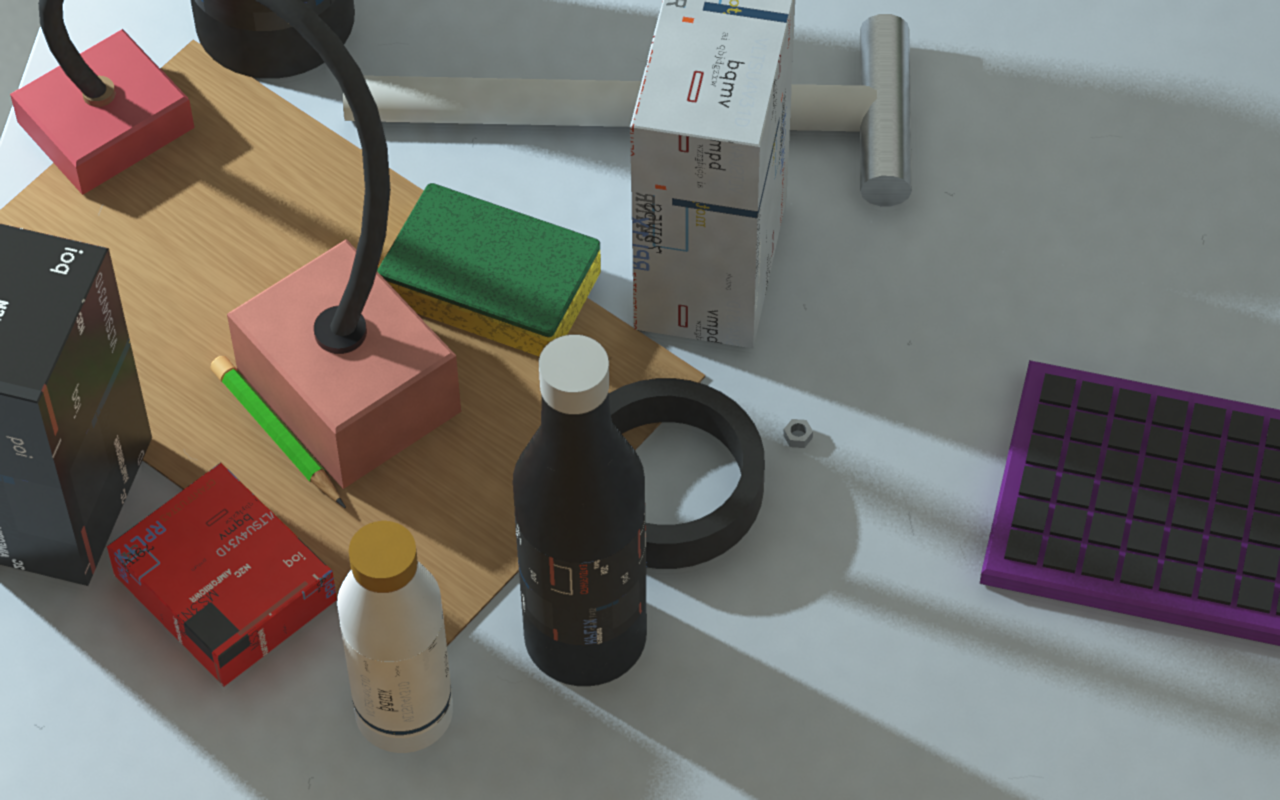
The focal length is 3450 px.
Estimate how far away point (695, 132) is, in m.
1.63
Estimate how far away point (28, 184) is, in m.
1.83
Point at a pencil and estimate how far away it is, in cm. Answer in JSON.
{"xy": [274, 426], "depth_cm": 173.1}
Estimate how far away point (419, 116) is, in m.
1.84
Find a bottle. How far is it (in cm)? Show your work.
Location: (394, 641)
Edges: (343, 643), (444, 630)
Size in the image = sqrt((444 - 343)**2 + (643 - 630)**2) = 102 px
True size ~ 4.6 cm
Distance from the camera = focal length * true size / size in the image = 3450 * 4.6 / 102 = 155.6 cm
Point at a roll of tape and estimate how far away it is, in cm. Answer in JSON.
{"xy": [724, 427], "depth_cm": 172.0}
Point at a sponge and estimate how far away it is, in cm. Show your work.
Location: (491, 269)
Edges: (468, 331), (510, 209)
Size in the image = sqrt((510 - 468)**2 + (331 - 209)**2) = 129 px
True size ~ 6.9 cm
Distance from the camera = focal length * true size / size in the image = 3450 * 6.9 / 129 = 184.5 cm
